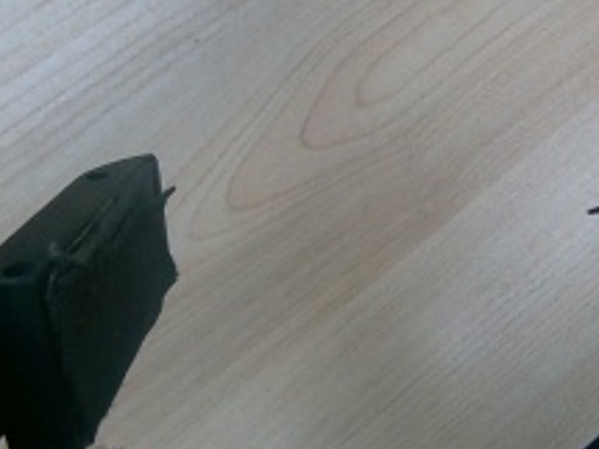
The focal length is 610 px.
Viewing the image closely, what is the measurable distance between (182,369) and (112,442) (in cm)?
3.0

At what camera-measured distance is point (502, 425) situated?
0.618 feet

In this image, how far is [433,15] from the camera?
18.8cm

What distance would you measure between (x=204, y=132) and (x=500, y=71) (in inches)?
3.76

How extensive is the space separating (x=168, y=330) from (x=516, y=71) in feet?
0.45

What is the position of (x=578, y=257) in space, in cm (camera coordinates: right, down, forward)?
(8.9, 1.1, 18.7)

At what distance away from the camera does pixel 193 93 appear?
19.0cm

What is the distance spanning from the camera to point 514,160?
18.7 centimetres

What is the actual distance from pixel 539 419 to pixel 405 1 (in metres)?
0.14

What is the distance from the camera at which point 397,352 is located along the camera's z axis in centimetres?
18.9

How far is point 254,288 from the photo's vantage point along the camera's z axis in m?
0.19

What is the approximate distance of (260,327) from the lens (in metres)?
0.19

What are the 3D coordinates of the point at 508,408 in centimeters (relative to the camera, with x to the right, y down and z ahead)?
(6.6, 5.8, 18.8)

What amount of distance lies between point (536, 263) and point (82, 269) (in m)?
0.15

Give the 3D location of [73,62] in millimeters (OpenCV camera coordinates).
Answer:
(-69, -50, 191)

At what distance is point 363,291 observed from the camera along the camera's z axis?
0.619 ft

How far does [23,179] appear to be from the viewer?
0.19 m

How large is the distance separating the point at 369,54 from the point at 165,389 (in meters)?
0.12
